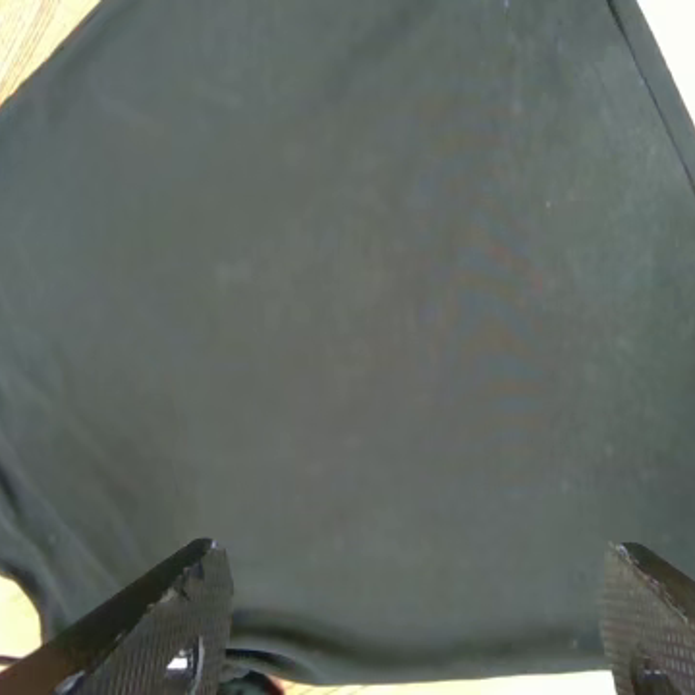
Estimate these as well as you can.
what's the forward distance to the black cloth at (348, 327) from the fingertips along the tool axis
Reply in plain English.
Roughly 0.229 m.

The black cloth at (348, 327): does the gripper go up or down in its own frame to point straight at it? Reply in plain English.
Shift down.

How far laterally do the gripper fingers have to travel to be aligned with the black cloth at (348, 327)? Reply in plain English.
It comes to 0.035 m left.

